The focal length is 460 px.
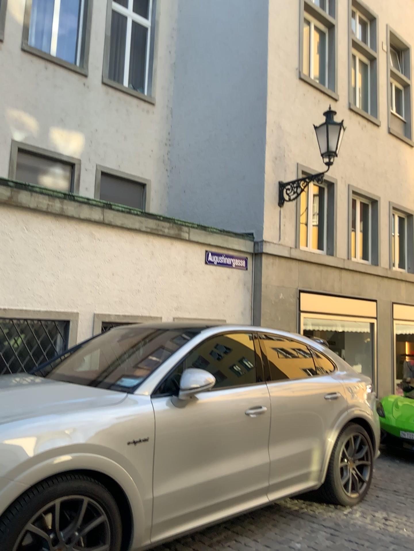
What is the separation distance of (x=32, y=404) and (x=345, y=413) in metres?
2.86

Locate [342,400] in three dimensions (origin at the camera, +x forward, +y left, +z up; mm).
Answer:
(4227, -1260, -1208)

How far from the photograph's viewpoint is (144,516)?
2.69 m

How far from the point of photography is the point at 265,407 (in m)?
3.53

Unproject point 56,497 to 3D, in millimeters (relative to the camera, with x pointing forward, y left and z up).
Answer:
(2330, 763, -1159)

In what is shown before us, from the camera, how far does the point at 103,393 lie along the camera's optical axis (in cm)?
291

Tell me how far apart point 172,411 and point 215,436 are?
17.1 inches

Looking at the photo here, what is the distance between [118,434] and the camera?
263 cm

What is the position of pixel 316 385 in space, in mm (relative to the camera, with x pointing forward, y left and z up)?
(4062, -982, -1027)

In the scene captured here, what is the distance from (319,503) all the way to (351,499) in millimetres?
301

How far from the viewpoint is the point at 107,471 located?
8.28 feet

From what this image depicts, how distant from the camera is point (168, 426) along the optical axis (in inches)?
114

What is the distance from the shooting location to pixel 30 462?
2.28 meters

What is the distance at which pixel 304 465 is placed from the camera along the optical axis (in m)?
3.80

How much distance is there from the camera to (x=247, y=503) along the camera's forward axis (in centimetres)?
330
